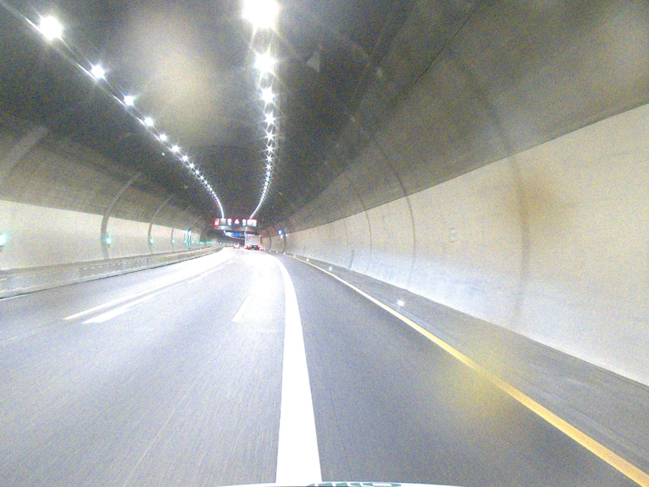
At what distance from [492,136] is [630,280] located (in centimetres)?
469

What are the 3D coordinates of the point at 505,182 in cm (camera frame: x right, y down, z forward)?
(344, -112, 1251)

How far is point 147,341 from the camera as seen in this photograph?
9893 mm

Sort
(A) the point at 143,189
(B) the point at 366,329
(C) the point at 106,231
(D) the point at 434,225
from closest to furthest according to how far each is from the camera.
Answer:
(B) the point at 366,329 → (D) the point at 434,225 → (C) the point at 106,231 → (A) the point at 143,189

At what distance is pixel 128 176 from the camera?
44992mm

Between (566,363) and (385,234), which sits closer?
(566,363)

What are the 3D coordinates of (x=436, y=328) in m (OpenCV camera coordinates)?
(2.00, 1.45, 11.74)

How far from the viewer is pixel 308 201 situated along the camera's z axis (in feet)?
183

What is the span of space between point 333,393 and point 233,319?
6.37 metres

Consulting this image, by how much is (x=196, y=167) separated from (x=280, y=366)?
166 feet

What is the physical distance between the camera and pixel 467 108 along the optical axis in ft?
40.9

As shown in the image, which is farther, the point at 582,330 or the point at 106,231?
the point at 106,231

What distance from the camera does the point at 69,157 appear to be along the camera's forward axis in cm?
3265

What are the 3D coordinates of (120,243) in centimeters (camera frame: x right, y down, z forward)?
(-1640, 2, 5233)

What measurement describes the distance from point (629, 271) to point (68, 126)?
86.9 feet

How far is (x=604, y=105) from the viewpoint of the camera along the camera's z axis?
8158mm

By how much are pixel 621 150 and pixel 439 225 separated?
1013 centimetres

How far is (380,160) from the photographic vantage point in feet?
74.0

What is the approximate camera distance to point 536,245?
11.3m

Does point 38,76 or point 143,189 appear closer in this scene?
point 38,76

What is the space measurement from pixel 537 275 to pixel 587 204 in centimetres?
219

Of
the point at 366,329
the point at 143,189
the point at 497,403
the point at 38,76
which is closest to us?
the point at 497,403

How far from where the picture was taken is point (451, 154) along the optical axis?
49.5ft
